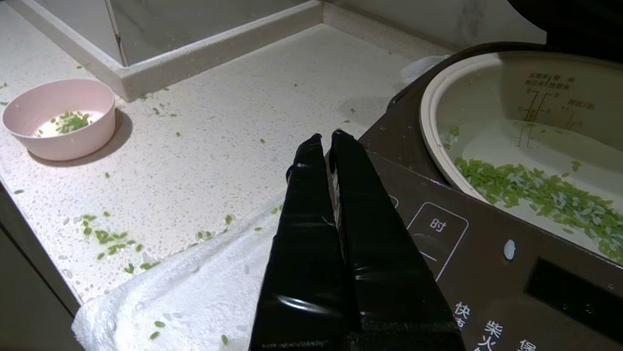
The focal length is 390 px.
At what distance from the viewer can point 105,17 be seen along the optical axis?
47.8 centimetres

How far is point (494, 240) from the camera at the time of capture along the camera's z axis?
0.479ft

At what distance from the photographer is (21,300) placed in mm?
600

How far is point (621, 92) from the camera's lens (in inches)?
12.55

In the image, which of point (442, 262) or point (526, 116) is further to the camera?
point (526, 116)

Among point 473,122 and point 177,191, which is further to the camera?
point 177,191

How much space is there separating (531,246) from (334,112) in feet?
1.360

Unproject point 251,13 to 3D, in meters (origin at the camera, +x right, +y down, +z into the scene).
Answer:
(-0.098, -0.264, 0.628)

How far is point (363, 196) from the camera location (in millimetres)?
101

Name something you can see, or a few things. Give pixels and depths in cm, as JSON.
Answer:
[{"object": "towel", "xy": [198, 301], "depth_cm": 32.5}]

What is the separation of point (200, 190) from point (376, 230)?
1.175 ft

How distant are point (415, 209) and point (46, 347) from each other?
30.85 inches

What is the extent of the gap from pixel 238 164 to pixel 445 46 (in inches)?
15.65

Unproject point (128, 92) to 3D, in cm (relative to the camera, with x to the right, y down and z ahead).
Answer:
(-24.8, -11.3, 52.0)

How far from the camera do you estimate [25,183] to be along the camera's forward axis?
414mm

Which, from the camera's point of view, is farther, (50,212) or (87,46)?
(87,46)

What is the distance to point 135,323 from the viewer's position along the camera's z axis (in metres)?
0.309

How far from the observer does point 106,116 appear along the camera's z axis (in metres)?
0.436
